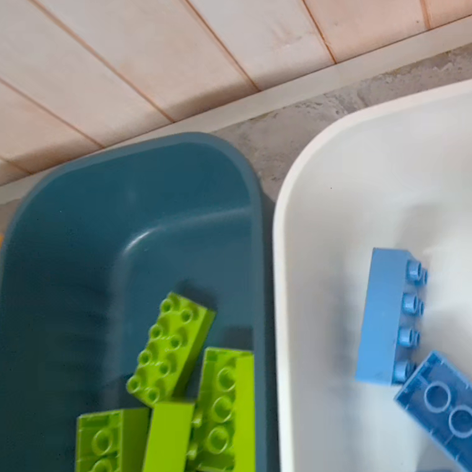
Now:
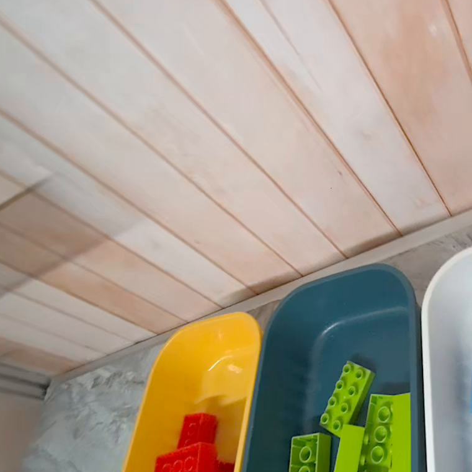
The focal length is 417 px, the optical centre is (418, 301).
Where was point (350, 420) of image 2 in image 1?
[175, 387]
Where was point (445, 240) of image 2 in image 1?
[324, 102]
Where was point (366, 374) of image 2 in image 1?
[200, 314]
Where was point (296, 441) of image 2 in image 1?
[85, 422]
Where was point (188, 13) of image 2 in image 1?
out of view
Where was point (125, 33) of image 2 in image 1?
out of view
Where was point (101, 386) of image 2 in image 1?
out of view
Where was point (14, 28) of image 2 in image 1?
out of view
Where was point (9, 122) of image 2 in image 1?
out of view
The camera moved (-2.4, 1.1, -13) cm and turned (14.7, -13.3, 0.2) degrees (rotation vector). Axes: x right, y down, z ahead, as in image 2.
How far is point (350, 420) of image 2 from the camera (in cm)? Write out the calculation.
Match in image 1: (175, 387)
Lens distortion: small, but non-square pixels can throw off triangulation
Depth by eye ≈ 38.7 cm
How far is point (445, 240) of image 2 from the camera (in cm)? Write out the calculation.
Match in image 1: (324, 102)
Lens distortion: small, but non-square pixels can throw off triangulation
Depth by eye ≈ 44.2 cm
